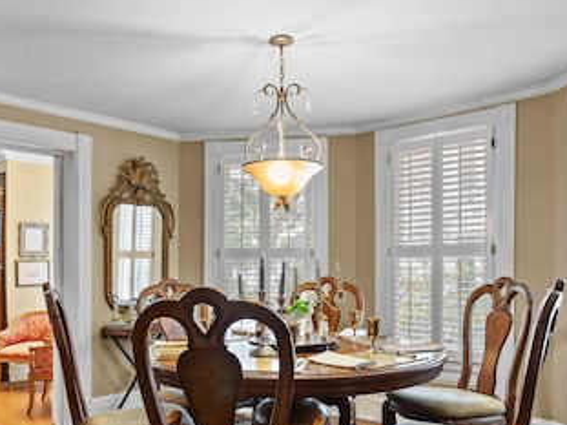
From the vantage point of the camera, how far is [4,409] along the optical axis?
467 cm

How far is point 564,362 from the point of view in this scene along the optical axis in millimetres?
3610

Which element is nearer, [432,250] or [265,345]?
[265,345]

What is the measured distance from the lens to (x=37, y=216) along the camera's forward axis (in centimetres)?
621

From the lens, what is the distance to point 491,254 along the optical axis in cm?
407

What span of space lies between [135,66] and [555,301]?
104 inches

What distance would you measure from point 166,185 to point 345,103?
1.82 m

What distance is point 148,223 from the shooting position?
16.0 ft

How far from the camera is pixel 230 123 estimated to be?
15.9ft

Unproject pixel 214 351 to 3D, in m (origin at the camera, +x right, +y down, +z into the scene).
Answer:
(-0.21, 0.42, 1.65)

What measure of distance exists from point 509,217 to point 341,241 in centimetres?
138

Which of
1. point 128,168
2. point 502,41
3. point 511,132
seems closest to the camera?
point 502,41

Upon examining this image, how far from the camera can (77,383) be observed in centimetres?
229

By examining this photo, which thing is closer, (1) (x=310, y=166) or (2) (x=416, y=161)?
(1) (x=310, y=166)

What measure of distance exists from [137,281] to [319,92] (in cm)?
221

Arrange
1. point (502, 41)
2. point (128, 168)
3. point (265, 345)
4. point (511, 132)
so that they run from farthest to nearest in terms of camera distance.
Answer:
point (128, 168), point (511, 132), point (502, 41), point (265, 345)

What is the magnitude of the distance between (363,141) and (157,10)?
2536 mm

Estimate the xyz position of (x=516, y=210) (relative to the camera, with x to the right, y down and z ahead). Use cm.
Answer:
(161, 0, 398)

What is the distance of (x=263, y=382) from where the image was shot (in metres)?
1.96

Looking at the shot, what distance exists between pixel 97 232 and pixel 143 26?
213 centimetres

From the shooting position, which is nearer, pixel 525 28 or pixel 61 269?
pixel 525 28

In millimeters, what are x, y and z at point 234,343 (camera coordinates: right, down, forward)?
(-271, 719, 2966)

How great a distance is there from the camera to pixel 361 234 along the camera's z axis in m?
4.78
